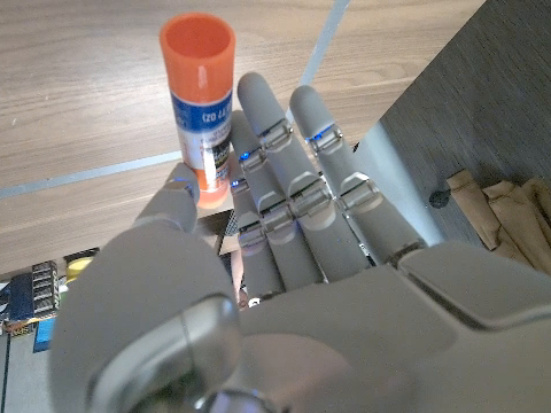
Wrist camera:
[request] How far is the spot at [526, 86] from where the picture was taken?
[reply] 1.25 m
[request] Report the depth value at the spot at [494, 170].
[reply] 1.38 m
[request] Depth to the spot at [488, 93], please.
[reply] 1.35 m
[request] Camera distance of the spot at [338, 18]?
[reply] 0.28 m
